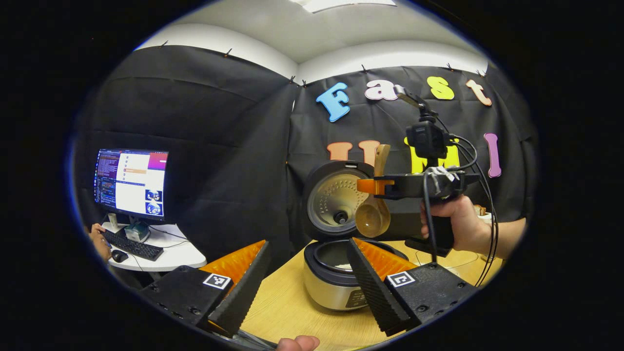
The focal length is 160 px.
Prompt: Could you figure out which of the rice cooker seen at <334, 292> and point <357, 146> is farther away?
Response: point <357, 146>

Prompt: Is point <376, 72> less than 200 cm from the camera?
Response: yep

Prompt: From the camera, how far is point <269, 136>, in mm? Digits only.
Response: 951

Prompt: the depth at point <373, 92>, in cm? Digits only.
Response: 82.9

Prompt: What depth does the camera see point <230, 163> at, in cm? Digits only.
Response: 78.5

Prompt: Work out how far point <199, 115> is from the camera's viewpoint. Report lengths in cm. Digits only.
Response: 60.3

